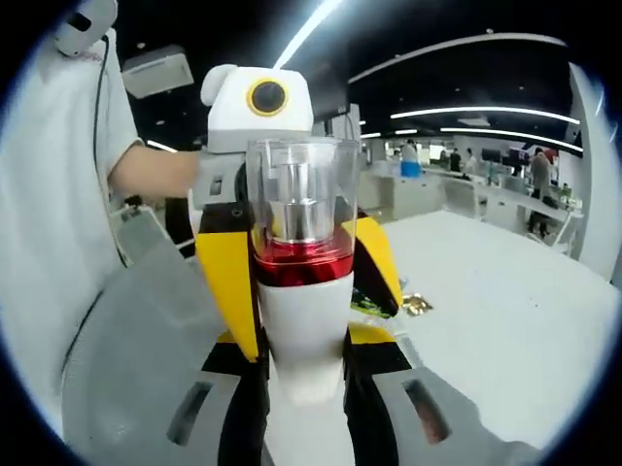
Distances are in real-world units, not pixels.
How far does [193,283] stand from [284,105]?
1.165 ft

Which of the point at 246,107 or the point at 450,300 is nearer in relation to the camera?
the point at 246,107

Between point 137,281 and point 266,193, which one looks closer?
point 266,193

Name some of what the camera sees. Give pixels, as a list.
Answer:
- grey bin (127, 321)
- table (505, 330)

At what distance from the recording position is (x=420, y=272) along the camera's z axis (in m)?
0.48

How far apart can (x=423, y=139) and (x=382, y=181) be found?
2575 mm

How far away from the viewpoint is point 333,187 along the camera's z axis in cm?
6.8

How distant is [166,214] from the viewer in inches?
52.55

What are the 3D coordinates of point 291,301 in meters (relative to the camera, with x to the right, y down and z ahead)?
(-0.006, 0.025, 0.073)

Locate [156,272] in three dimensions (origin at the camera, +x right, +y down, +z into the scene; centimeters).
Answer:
(-24.8, 6.3, 26.8)

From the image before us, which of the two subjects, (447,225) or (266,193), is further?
(447,225)

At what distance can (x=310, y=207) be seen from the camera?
0.218ft

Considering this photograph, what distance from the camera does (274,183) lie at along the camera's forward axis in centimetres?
6.4

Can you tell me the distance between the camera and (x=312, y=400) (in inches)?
3.42

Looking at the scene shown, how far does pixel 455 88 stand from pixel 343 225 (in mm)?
4693

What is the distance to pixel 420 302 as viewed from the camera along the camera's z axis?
1.226 ft

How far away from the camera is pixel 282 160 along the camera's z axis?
0.205 feet

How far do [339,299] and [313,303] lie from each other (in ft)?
0.04
